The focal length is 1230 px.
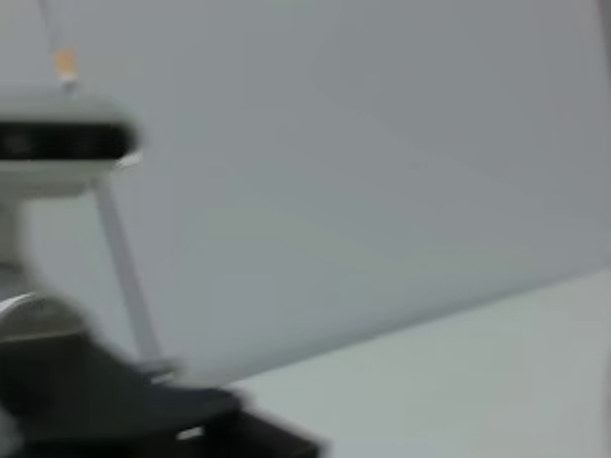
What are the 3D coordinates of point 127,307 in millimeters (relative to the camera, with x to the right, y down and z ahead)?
(-130, 58, 900)

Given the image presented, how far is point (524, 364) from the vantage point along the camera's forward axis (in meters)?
0.780

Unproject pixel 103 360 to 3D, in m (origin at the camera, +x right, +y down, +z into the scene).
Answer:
(-0.081, 0.053, 0.496)

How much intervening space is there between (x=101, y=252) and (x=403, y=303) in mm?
234

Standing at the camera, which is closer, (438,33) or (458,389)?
(458,389)

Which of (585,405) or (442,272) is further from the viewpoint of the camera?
(442,272)

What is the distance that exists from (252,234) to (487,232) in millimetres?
185

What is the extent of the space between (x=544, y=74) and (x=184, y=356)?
13.60 inches

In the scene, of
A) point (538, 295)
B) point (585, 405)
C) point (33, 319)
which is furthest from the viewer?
point (538, 295)

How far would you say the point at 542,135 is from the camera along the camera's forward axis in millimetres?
954

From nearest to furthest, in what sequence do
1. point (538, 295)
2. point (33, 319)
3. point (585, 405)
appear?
point (33, 319) → point (585, 405) → point (538, 295)

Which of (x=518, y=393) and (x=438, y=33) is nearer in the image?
(x=518, y=393)

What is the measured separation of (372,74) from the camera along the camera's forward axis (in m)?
0.913

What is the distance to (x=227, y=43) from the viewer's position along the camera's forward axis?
0.884m

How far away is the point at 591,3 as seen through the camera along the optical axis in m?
0.944

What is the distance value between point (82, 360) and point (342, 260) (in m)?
0.460

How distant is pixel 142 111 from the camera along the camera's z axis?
87.8cm

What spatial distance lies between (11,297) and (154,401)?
7.9 cm

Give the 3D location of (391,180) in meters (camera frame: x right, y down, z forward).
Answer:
(0.065, -0.036, 0.931)

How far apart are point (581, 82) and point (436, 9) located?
131 mm

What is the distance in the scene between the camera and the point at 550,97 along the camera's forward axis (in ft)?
3.115

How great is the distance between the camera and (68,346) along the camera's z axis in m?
0.491

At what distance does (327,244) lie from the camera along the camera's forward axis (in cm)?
92.9
